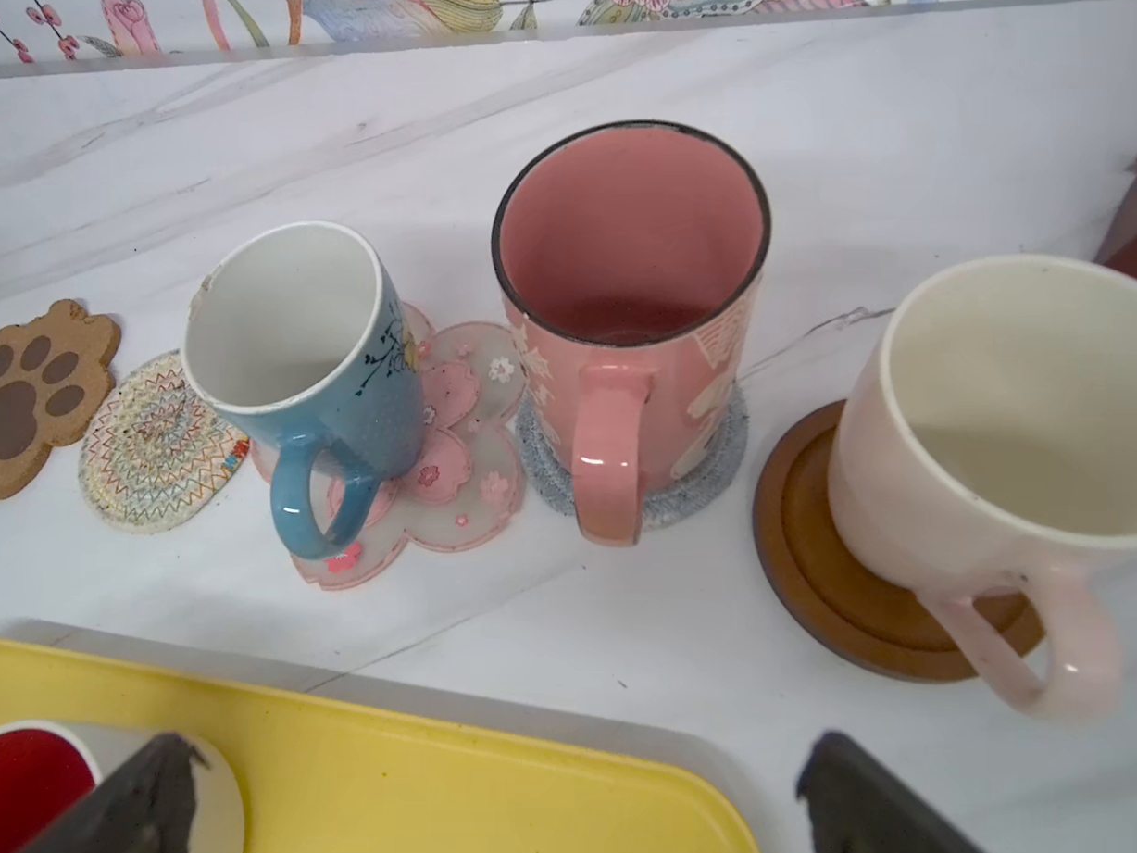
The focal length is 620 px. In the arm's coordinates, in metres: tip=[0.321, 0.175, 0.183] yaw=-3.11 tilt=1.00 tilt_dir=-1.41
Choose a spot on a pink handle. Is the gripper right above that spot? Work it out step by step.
Pink handle: pixel (610, 384)
Where the gripper would land: (572, 782)
Error right in the image: about 0.028 m
Error up in the image: about 0.093 m
Image right, in the arm's axes = (cos(yaw), sin(yaw)) = (cos(-3.11), sin(-3.11)) = (-1.000, -0.032)
Image up, in the arm's axes = (-sin(yaw), cos(yaw)) = (0.032, -1.000)
Move = error right * image right + error up * image up = 0.028 * (-1.000, -0.032) + 0.093 * (0.032, -1.000) = (-0.025, -0.094) m
Target = tip + move = (0.321, 0.175) + (-0.025, -0.094) = (0.296, 0.081) m
Length of the move = sqrt((-0.025)^2 + (-0.094)^2) = 0.097 m
Lined up (within 0.02 m)? 0.097 >= 0.02, so no
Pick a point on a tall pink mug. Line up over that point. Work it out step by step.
Tall pink mug: pixel (629, 238)
Where the gripper would land: (572, 782)
Error right in the image: about 0.044 m
Error up in the image: about 0.182 m
Image right, in the arm's axes = (cos(yaw), sin(yaw)) = (cos(-3.11), sin(-3.11)) = (-1.000, -0.032)
Image up, in the arm's axes = (-sin(yaw), cos(yaw)) = (0.032, -1.000)
Move = error right * image right + error up * image up = 0.044 * (-1.000, -0.032) + 0.182 * (0.032, -1.000) = (-0.038, -0.183) m
Target = tip + move = (0.321, 0.175) + (-0.038, -0.183) = (0.283, -0.008) m
Length of the move = sqrt((-0.038)^2 + (-0.183)^2) = 0.187 m
Lined up before moving (within 0.02 m)? 0.187 >= 0.02, so no
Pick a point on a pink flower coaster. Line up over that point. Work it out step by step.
Pink flower coaster: pixel (450, 504)
Where the gripper would land: (572, 782)
Error right in the image: about -0.050 m
Error up in the image: about 0.110 m
Image right, in the arm's axes = (cos(yaw), sin(yaw)) = (cos(-3.11), sin(-3.11)) = (-1.000, -0.032)
Image up, in the arm's axes = (-sin(yaw), cos(yaw)) = (0.032, -1.000)
Move = error right * image right + error up * image up = -0.050 * (-1.000, -0.032) + 0.110 * (0.032, -1.000) = (0.054, -0.108) m
Target = tip + move = (0.321, 0.175) + (0.054, -0.108) = (0.375, 0.067) m
Length of the move = sqrt(0.054^2 + (-0.108)^2) = 0.121 m
Lined up before moving (within 0.02 m)? 0.121 >= 0.02, so no
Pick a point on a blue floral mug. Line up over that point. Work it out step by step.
Blue floral mug: pixel (295, 345)
Where the gripper would land: (572, 782)
Error right in the image: about -0.111 m
Error up in the image: about 0.167 m
Image right, in the arm's axes = (cos(yaw), sin(yaw)) = (cos(-3.11), sin(-3.11)) = (-1.000, -0.032)
Image up, in the arm's axes = (-sin(yaw), cos(yaw)) = (0.032, -1.000)
Move = error right * image right + error up * image up = -0.111 * (-1.000, -0.032) + 0.167 * (0.032, -1.000) = (0.116, -0.163) m
Target = tip + move = (0.321, 0.175) + (0.116, -0.163) = (0.437, 0.012) m
Length of the move = sqrt(0.116^2 + (-0.163)^2) = 0.200 m
Lined up before moving (within 0.02 m)? 0.200 >= 0.02, so no
